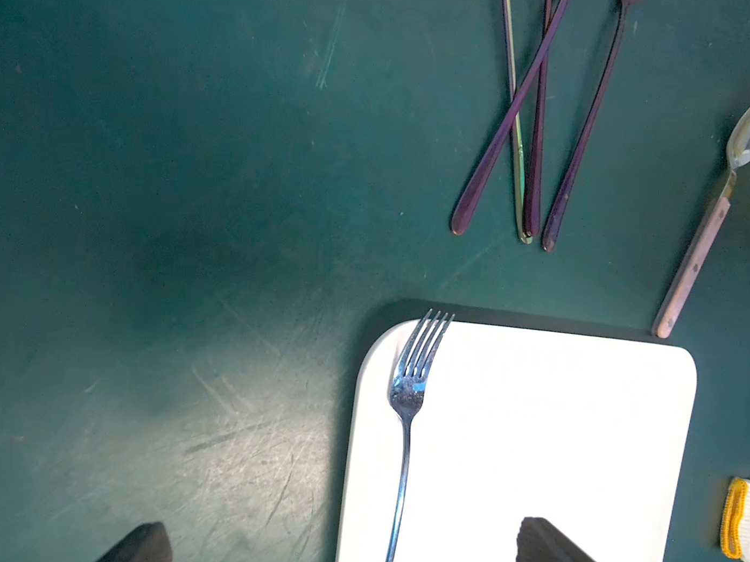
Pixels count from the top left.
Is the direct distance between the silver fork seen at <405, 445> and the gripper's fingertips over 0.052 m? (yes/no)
yes
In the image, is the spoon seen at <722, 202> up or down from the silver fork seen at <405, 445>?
up
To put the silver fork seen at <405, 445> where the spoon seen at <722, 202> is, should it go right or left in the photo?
right
